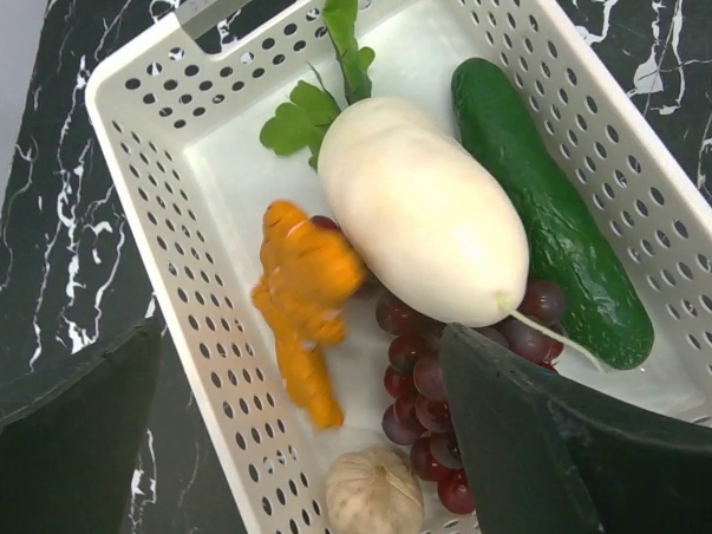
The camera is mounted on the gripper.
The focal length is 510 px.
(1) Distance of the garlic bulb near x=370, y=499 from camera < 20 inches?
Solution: Yep
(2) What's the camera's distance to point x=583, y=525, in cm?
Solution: Looks like 7.6 centimeters.
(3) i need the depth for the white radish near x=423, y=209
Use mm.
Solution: It's roughly 186 millimeters from the lens.
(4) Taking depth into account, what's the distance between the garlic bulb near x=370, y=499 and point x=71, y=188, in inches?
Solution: I get 11.5 inches.
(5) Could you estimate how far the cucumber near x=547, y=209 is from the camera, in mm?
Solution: Looks like 238 millimeters.
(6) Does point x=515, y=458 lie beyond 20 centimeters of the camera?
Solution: Nope
